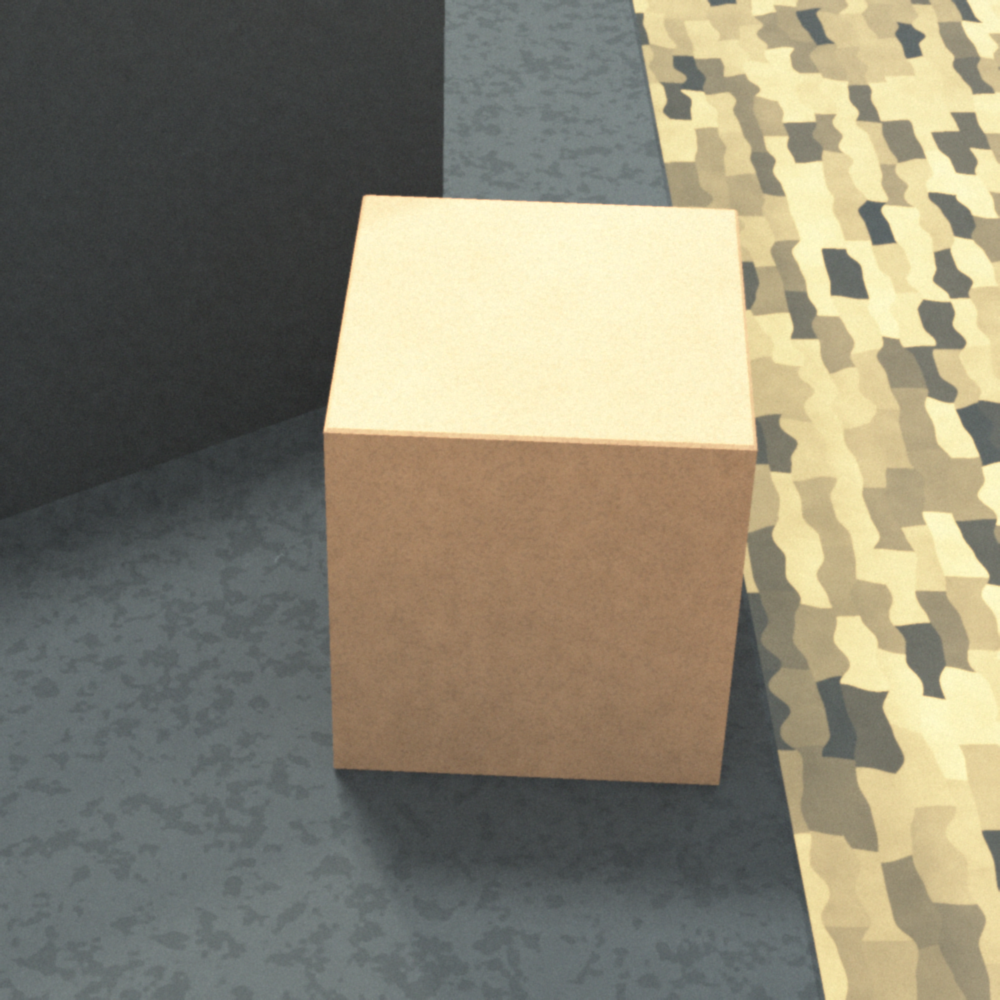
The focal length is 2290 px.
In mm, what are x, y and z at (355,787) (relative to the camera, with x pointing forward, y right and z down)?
(535, -34, 67)

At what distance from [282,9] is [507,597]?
6.68 inches

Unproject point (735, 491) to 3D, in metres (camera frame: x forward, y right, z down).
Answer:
(0.484, 0.050, -0.002)

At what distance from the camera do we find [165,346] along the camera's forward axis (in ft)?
2.003

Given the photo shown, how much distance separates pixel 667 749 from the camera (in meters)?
0.531

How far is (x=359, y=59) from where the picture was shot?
0.596m

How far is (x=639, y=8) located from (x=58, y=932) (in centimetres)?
258.1

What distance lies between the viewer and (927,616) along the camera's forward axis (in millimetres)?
2020

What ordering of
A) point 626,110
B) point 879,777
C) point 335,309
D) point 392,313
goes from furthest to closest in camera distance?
1. point 879,777
2. point 626,110
3. point 335,309
4. point 392,313

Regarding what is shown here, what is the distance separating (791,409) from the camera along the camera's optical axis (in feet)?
7.424

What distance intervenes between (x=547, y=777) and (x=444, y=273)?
0.120m

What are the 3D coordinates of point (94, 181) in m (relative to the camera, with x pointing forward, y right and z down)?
(0.570, -0.101, -0.079)

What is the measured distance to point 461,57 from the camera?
82.7cm

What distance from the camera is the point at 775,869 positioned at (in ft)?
1.698

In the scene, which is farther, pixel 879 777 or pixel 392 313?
pixel 879 777

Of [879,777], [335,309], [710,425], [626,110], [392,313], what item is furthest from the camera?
[879,777]

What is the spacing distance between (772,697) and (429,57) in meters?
1.377

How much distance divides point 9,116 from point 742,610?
22.0cm

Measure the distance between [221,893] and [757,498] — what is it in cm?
167.0

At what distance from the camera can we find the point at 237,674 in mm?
565

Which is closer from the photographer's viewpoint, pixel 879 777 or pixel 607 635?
pixel 607 635

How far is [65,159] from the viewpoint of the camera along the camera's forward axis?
56.2 cm

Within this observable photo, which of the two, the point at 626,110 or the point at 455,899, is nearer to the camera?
the point at 455,899
